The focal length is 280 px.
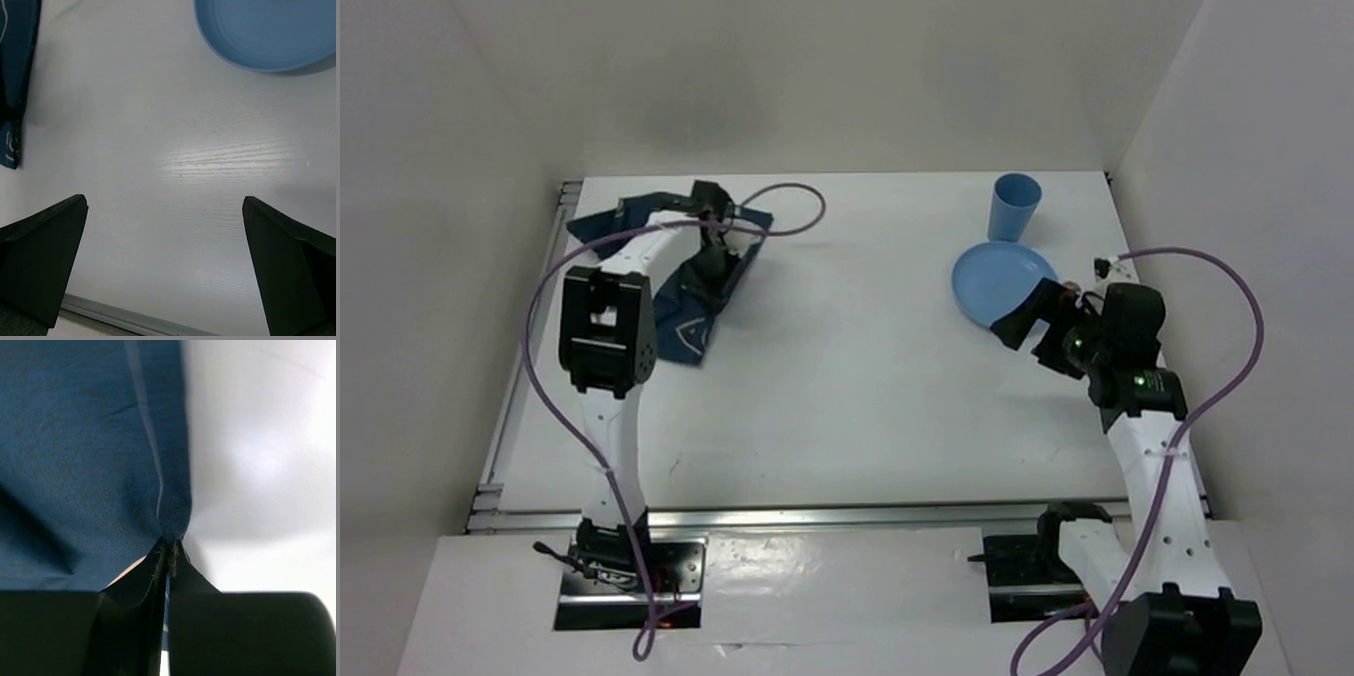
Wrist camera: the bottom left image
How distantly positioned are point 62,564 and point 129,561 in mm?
47

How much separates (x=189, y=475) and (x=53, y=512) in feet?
0.28

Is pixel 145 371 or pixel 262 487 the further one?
pixel 262 487

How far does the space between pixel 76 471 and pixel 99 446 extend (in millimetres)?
20

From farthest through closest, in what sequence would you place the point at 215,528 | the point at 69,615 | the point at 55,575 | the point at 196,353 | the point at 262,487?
the point at 55,575 > the point at 215,528 > the point at 262,487 > the point at 196,353 > the point at 69,615

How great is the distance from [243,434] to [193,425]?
0.02 metres

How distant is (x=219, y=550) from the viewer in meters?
0.17

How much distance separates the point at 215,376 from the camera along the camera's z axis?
4.18 inches

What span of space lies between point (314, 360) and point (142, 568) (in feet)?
0.33

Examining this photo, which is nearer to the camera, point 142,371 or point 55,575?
point 142,371

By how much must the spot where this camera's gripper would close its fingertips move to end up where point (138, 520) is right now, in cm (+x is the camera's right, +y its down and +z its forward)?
(-1.8, -1.1, 0.9)

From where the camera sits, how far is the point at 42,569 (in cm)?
18.5

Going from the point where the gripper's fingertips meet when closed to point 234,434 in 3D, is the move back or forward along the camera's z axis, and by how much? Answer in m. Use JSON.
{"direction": "back", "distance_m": 0.029}

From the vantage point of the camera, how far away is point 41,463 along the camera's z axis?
143 millimetres

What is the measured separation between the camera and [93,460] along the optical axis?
0.14 m

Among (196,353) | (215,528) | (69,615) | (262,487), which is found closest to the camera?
(69,615)

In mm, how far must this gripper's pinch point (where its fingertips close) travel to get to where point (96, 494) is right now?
47

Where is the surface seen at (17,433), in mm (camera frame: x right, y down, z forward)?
(-72, -36, 134)

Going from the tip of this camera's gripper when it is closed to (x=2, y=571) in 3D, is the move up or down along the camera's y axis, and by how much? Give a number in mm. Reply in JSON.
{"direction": "down", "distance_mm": 23}

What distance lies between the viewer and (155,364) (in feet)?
0.35

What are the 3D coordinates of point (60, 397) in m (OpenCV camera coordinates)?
(-0.047, -0.048, 0.122)

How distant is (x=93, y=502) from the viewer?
153 millimetres

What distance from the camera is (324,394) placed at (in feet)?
0.35

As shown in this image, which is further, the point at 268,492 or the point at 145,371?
the point at 268,492

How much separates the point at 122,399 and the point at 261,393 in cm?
5.8

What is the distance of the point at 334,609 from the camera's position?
0.20 m

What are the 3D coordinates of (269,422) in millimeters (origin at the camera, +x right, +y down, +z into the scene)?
(44, -36, 116)
